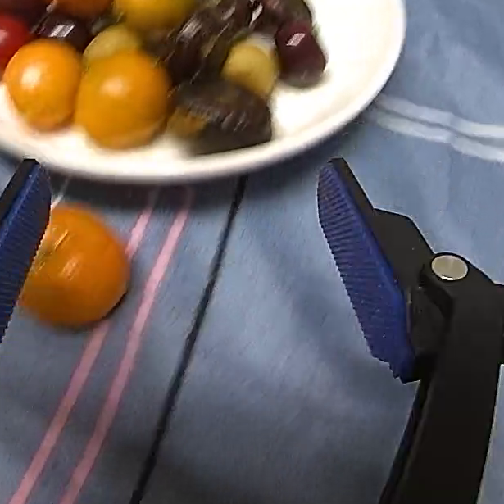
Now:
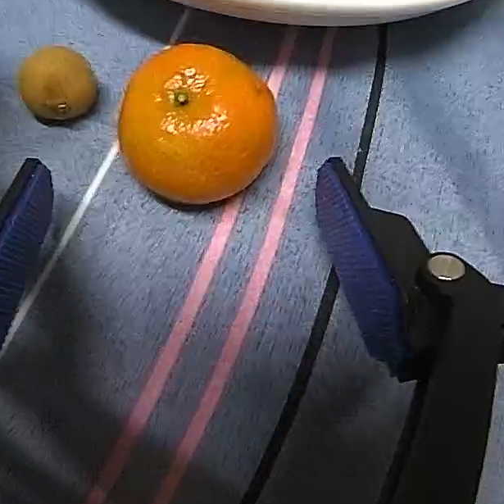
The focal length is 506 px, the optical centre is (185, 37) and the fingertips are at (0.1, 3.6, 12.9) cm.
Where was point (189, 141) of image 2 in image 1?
[57, 284]
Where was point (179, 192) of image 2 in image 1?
[55, 319]
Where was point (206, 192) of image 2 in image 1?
[74, 320]
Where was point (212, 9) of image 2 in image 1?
[85, 177]
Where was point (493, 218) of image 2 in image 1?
[330, 336]
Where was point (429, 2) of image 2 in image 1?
[278, 151]
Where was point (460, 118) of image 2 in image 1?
[308, 247]
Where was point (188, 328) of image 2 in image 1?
[65, 417]
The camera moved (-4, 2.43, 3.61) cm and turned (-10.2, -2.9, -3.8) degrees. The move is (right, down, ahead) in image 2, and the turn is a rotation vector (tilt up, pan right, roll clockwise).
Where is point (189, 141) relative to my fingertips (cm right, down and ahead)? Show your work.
Match in image 1: (57, 284)
Lens distortion: too large to triangulate
Depth by eye ~ 11.9 cm
Right of the camera = (x - centre x) * depth / focal length = (189 - 185) * 11.9 / 506 = 0.1 cm
Down from the camera = (y - centre y) * depth / focal length = (141 - 37) * 11.9 / 506 = 2.4 cm
Offset = (right, down, depth) - fingertips = (0.1, 2.4, 11.9) - (0.1, 3.6, 12.9) = (0.0, -1.2, -1.0) cm
Would the fingertips close on that exact spot? maybe
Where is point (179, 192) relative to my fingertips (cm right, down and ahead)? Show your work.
Match in image 1: (55, 319)
Lens distortion: too large to triangulate
Depth by eye ~ 12.1 cm
Right of the camera = (x - centre x) * depth / focal length = (179 - 185) * 12.1 / 506 = -0.1 cm
Down from the camera = (y - centre y) * depth / focal length = (192 - 37) * 12.1 / 506 = 3.7 cm
Offset = (right, down, depth) - fingertips = (-0.1, 3.7, 12.1) - (0.1, 3.6, 12.9) = (-0.2, 0.1, -0.8) cm
Would the fingertips close on that exact spot? yes
